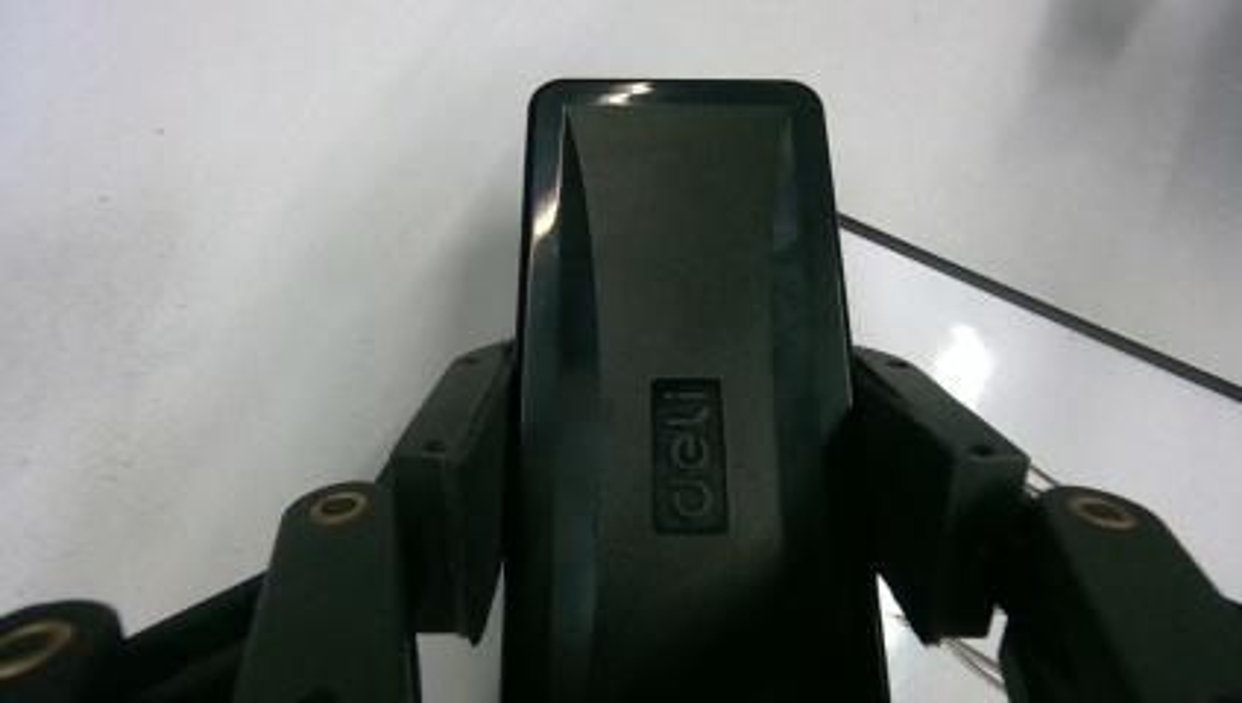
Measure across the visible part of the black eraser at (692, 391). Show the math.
Actual size: about 4.3 cm
Edge pixels: (520, 388), (848, 395)
Size in the image = sqrt((848 - 520)^2 + (395 - 388)^2) = 328 px
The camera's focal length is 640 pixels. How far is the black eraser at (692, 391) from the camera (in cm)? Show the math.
Distance = focal length * actual size / size in the image = 640 * 4.3 / 328 = 8.4 cm
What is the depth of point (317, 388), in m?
0.138
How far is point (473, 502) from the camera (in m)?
0.069
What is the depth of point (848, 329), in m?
0.086
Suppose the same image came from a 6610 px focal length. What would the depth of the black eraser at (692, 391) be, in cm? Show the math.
Distance = focal length * actual size / size in the image = 6610 * 4.3 / 328 = 86.7 cm
